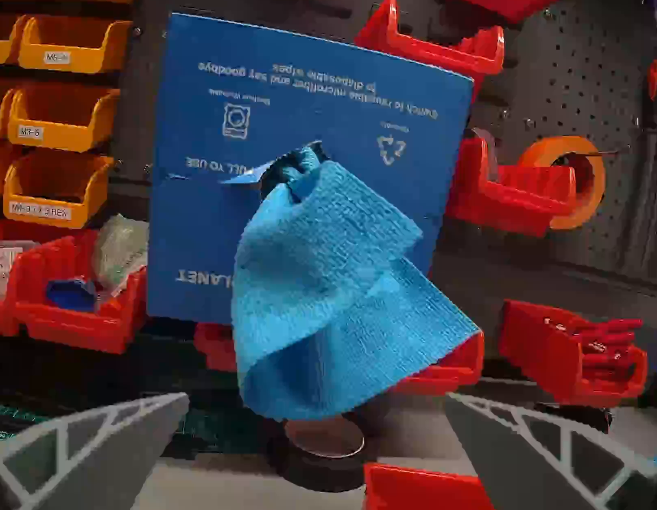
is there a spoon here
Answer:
No
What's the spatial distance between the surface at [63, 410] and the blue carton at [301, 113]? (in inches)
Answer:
13.5
